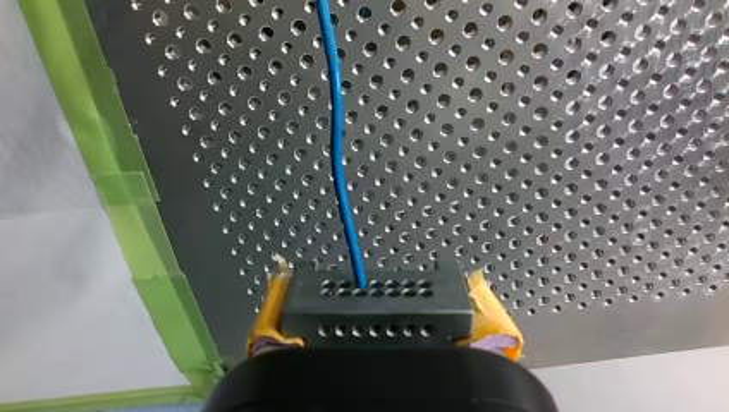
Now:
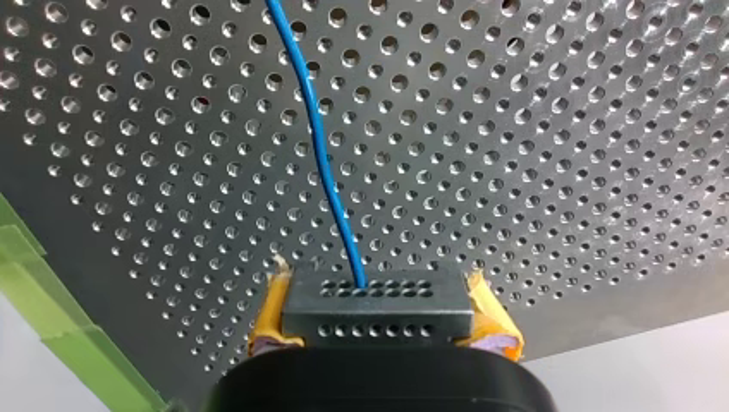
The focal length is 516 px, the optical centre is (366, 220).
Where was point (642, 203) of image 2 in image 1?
[663, 228]
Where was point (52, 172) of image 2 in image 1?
[184, 132]
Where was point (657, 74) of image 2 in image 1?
[687, 116]
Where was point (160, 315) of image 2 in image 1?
[237, 271]
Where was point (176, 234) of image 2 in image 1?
[268, 199]
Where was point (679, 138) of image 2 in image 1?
[702, 173]
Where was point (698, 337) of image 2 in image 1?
[705, 367]
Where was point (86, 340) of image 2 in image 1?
[170, 285]
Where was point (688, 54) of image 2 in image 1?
[714, 102]
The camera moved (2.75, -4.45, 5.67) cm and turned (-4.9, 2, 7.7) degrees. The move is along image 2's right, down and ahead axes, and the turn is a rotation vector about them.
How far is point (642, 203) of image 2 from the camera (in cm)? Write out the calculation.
In image 1: (663, 228)
Lens distortion: small
With the camera's turn undone = (663, 228) rotated by (4.9, -2, -7.7) degrees = (637, 146)
Shift in y = 146 - 203 = -57 px
Pixels from centre = 146 - 220 = -74 px
Depth = (focal length * move down - pixels from centre * move ahead) / shift = (516 * (-4.45) - (-74) * 5.67) / (-57) = (-2296.2 - (-419.58)) / (-57) = -1876.62 / (-57) = 32.9 cm
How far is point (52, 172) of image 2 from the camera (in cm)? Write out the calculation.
In image 1: (184, 132)
Lens distortion: small
With the camera's turn undone = (184, 132) rotated by (4.9, -2, -7.7) degrees = (147, 112)
Shift in x = 147 - 52 = 95 px
Pixels from centre = 147 - 366 = -219 px
Depth = (focal length * move right - pixels from centre * move ahead) / shift = (516 * 2.75 - (-219) * 5.67) / 95 = (1419 - (-1241.73)) / 95 = 2660.73 / 95 = 28.0 cm
